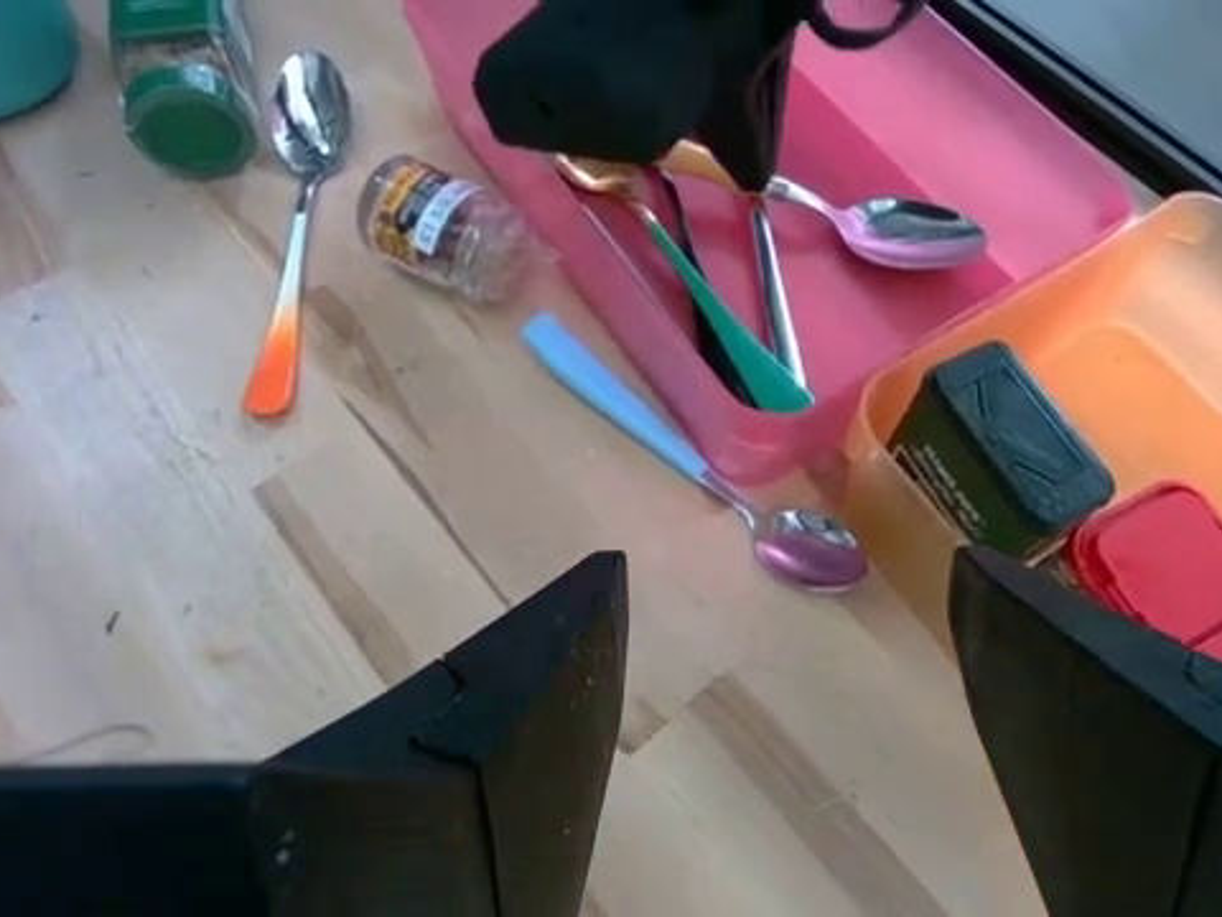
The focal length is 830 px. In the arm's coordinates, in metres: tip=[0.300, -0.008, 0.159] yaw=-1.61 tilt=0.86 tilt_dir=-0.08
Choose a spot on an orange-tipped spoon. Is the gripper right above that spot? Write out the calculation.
Orange-tipped spoon: pixel (311, 123)
Where the gripper would land: (738, 772)
Error right in the image ≈ -0.180 m
Error up in the image ≈ 0.251 m
Image right, in the arm's axes = (cos(yaw), sin(yaw)) = (cos(-1.61), sin(-1.61)) = (-0.039, -0.999)
Image up, in the arm's axes = (-sin(yaw), cos(yaw)) = (0.999, -0.039)
Move = error right * image right + error up * image up = -0.180 * (-0.039, -0.999) + 0.251 * (0.999, -0.039) = (0.258, 0.170) m
New position = tip + move = (0.300, -0.008) + (0.258, 0.170) = (0.558, 0.162) m
Distance to move = sqrt(0.258^2 + 0.170^2) = 0.309 m
Lined up (within 0.02 m)? 0.309 >= 0.02, so no
